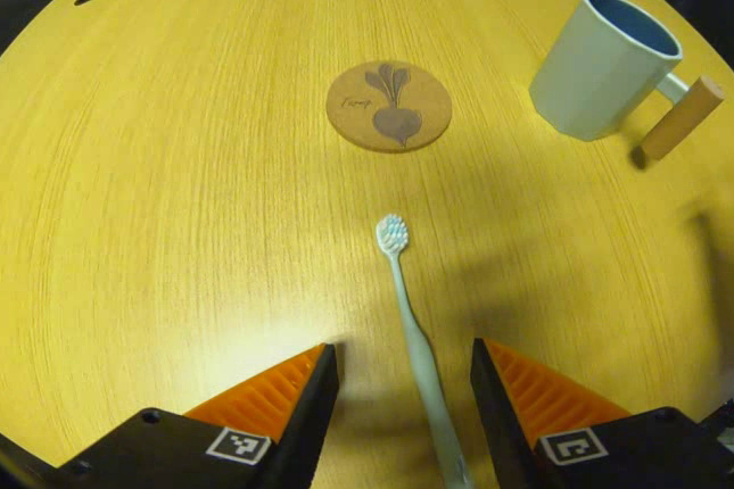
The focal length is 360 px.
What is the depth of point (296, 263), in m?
0.171
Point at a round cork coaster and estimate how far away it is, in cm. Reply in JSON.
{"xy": [387, 107], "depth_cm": 22.3}
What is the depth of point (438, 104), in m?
0.231
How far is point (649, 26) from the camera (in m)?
0.181
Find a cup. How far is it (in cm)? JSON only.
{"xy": [615, 56], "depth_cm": 16.8}
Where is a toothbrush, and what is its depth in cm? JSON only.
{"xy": [392, 234], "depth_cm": 18.0}
